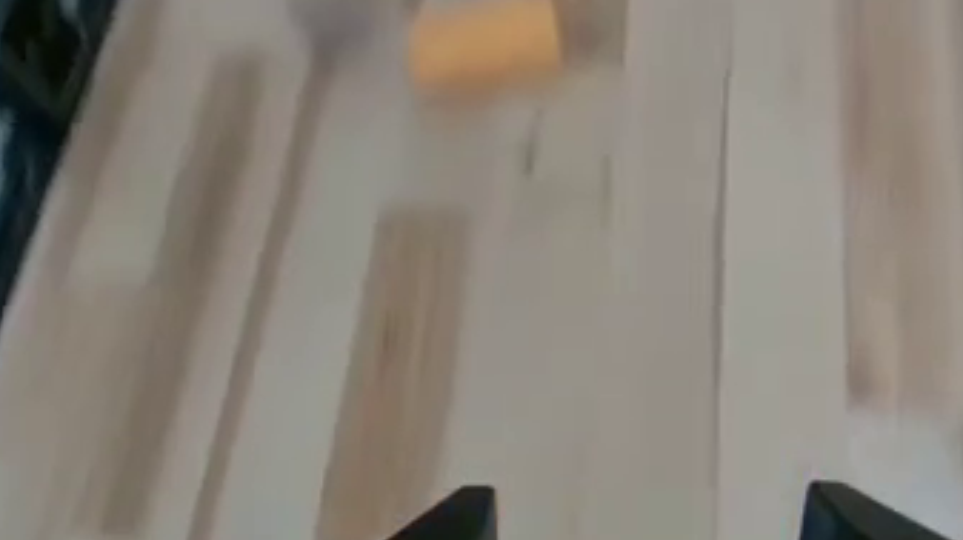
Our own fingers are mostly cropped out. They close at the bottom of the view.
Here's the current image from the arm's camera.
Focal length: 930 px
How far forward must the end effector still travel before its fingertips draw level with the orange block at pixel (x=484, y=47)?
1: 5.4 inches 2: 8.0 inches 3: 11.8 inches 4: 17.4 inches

3

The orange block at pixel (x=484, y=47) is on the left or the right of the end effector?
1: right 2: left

2

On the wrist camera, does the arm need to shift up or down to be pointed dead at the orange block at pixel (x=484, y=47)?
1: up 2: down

1

